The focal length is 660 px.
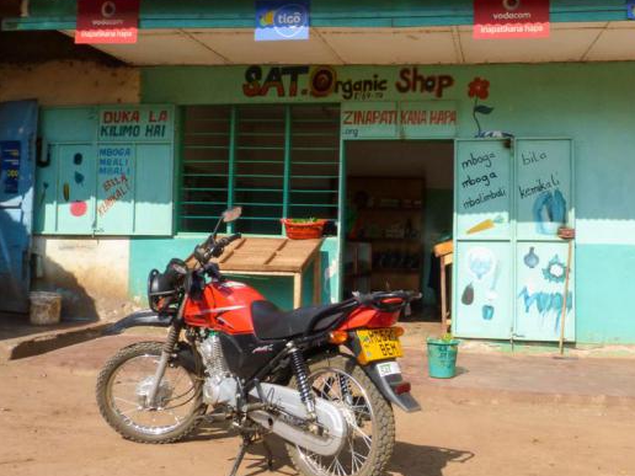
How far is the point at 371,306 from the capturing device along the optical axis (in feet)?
10.6

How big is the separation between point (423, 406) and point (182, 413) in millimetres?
2009

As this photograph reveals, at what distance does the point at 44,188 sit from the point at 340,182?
3.74m

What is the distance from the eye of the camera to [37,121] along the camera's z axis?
28.4 feet

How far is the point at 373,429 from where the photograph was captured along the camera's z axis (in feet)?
10.3

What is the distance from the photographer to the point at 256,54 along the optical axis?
25.1 feet

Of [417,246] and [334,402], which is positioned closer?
[334,402]

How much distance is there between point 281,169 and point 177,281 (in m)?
6.35

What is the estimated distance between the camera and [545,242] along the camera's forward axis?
7008 millimetres

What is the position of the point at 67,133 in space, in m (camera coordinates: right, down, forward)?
(-3.09, -1.30, 8.62)

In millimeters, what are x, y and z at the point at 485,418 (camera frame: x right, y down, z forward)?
(1273, 1373, 4910)

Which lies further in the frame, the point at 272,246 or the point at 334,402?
the point at 272,246

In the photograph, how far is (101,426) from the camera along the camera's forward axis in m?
4.60

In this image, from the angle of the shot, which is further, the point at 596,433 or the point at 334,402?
the point at 596,433

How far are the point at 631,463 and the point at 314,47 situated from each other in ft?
17.0

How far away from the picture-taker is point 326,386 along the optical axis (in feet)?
11.2

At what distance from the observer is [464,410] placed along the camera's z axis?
5191 mm

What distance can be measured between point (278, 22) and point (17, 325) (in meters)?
4.46

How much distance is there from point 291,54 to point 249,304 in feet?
14.9

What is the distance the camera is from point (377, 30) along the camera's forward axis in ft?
21.4

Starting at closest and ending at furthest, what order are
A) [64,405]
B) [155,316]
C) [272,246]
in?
1. [155,316]
2. [64,405]
3. [272,246]

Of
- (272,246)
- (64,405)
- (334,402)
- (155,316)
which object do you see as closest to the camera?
(334,402)

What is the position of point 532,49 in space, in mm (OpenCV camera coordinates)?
(2238, -1965, 6749)
